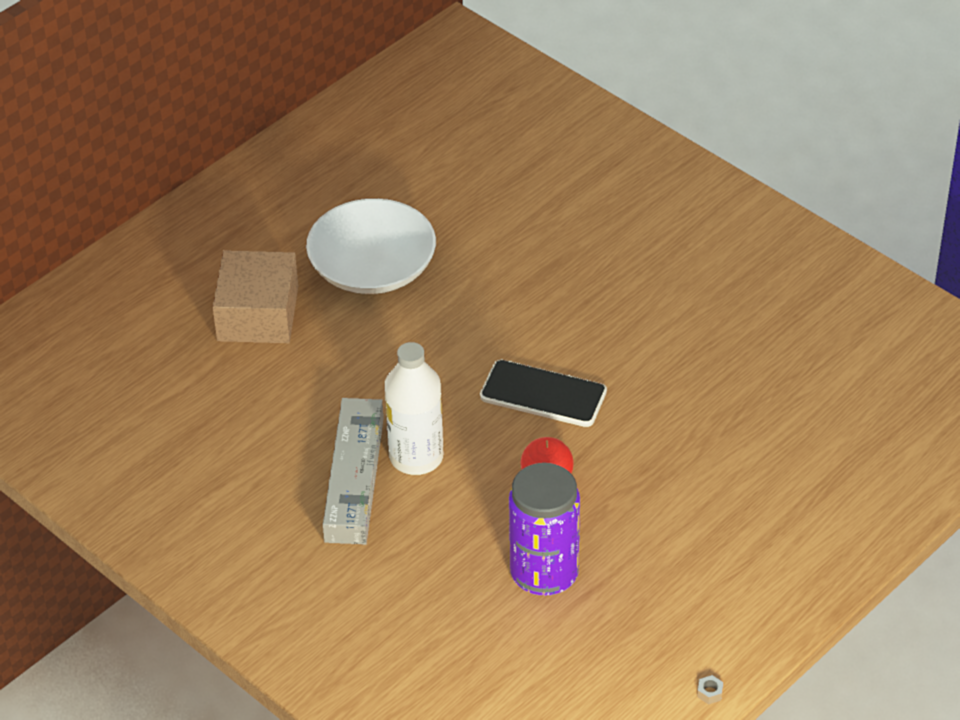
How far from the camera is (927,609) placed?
12.217 feet

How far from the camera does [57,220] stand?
3.227 metres

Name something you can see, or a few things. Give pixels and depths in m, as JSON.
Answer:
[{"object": "box", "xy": [353, 471], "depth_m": 2.981}]

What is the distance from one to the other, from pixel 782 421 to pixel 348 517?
0.539 m

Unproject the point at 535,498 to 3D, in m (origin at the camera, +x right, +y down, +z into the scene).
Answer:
(0.060, 0.151, 2.796)

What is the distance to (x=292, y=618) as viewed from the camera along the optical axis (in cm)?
287.7

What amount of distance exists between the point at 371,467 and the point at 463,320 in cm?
29.2

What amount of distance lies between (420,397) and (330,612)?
0.265m

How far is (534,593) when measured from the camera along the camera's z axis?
288.6 centimetres

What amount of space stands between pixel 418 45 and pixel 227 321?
24.05 inches

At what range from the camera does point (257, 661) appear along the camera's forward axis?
2.836m

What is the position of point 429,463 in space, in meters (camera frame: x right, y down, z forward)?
(-0.059, 0.121, 3.013)

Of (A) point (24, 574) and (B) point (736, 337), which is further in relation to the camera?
(A) point (24, 574)

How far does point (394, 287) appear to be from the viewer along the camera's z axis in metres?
3.189

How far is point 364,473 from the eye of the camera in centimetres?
297.8

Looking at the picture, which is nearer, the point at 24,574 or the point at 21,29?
the point at 21,29

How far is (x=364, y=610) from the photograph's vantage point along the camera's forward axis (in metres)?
2.882

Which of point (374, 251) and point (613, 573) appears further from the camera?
point (374, 251)
